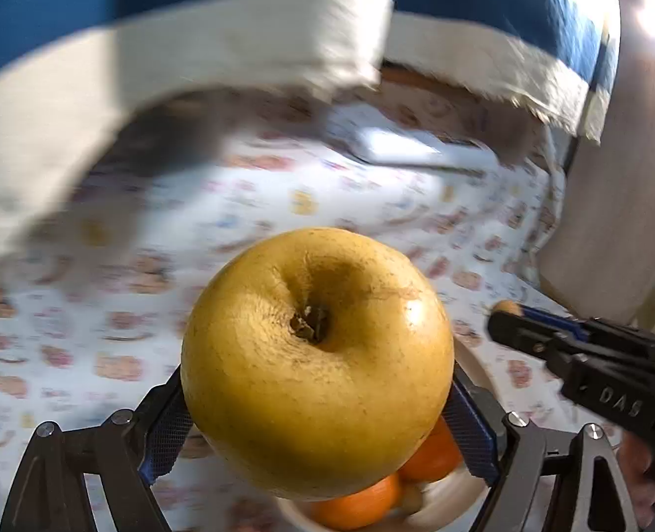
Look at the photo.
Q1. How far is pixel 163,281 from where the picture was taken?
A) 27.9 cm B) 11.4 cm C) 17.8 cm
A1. C

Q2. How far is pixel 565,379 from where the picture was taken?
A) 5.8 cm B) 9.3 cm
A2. B

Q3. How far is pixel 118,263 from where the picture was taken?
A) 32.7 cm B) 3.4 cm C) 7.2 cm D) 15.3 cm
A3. D

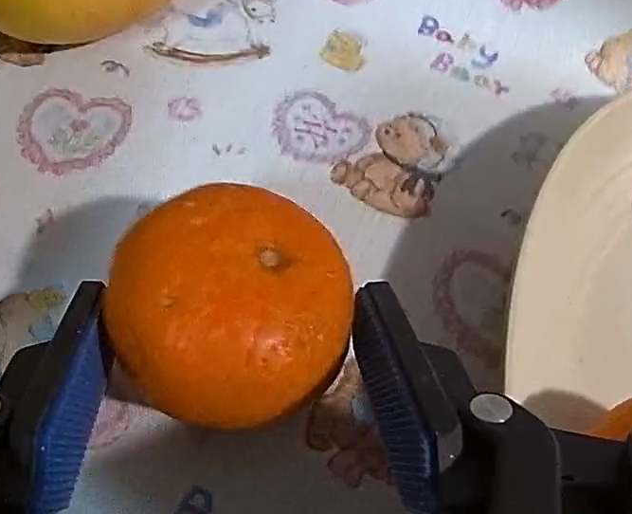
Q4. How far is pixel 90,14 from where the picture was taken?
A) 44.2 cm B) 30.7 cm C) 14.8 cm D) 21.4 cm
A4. C

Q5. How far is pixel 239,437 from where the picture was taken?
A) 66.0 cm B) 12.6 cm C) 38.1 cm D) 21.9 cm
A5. B

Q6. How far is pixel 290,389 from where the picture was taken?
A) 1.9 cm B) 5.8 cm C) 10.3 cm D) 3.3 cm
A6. C

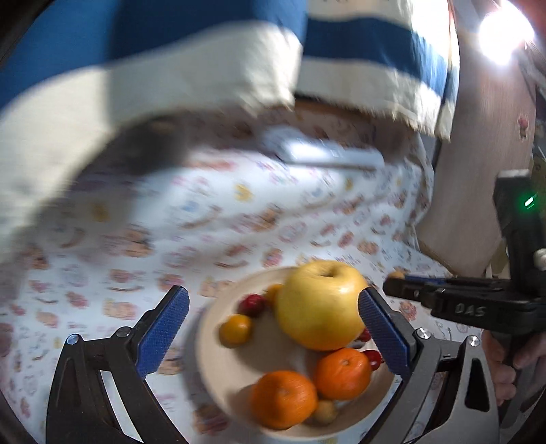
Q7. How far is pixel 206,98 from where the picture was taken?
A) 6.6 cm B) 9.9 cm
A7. B

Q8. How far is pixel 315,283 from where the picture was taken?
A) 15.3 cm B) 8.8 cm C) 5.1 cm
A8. A

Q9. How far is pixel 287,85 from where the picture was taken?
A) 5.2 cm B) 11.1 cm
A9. B

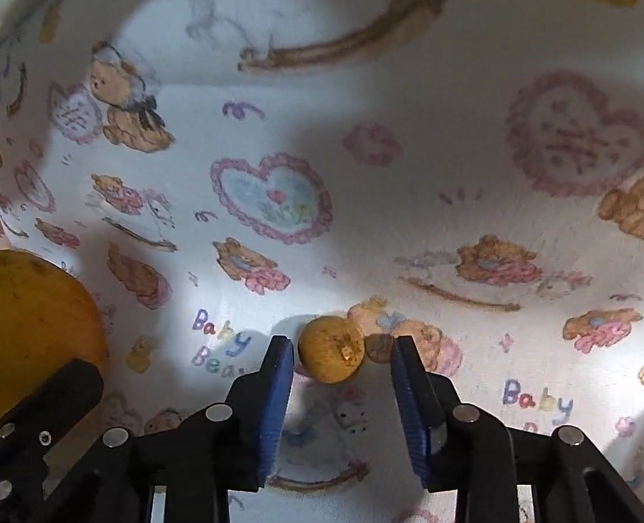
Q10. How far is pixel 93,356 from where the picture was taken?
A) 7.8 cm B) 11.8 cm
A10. B

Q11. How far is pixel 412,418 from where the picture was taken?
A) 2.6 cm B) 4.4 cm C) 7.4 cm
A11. C

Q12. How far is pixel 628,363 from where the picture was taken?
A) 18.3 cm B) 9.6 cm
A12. B

